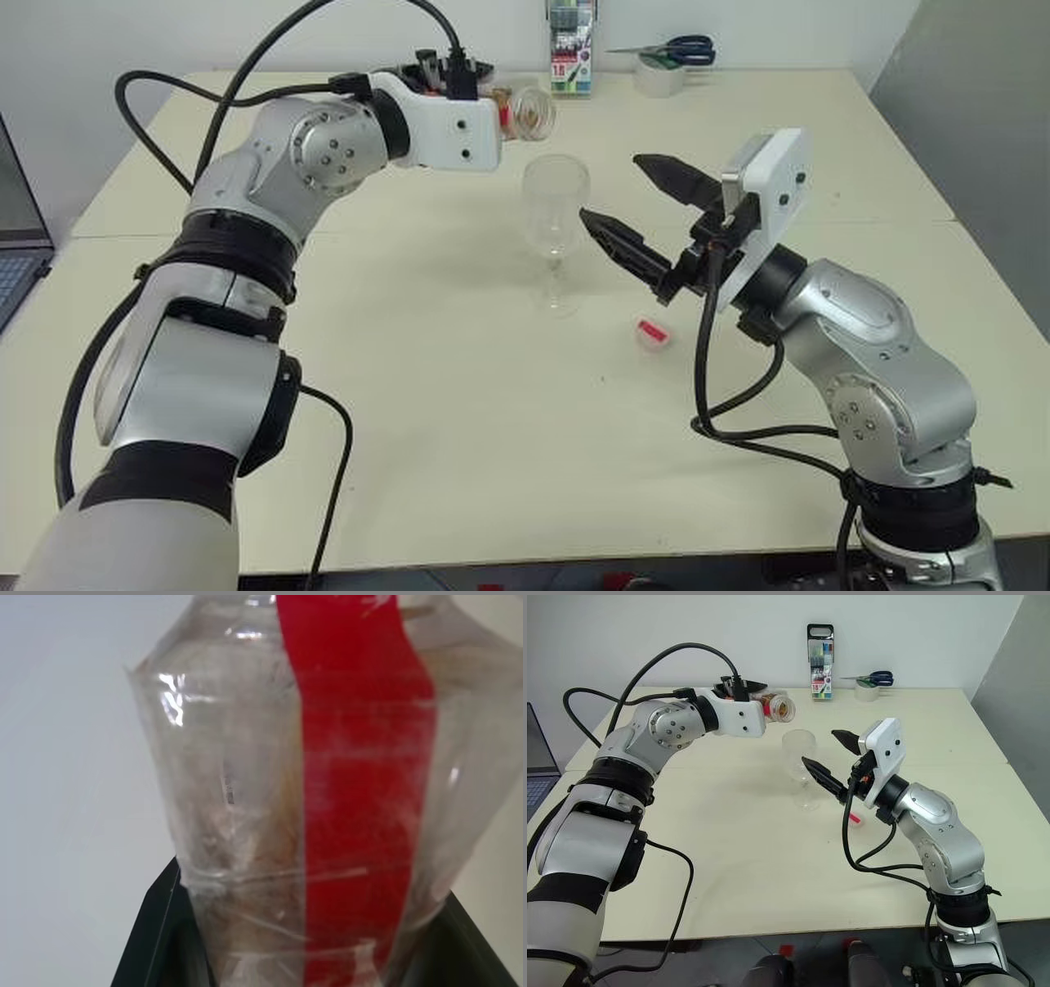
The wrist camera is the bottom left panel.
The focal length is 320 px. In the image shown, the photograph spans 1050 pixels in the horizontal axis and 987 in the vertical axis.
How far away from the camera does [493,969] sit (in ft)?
0.20

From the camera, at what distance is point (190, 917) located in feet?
0.21

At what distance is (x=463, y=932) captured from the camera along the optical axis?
6.6 centimetres

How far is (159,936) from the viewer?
0.06 meters

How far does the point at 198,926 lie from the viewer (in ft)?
0.22
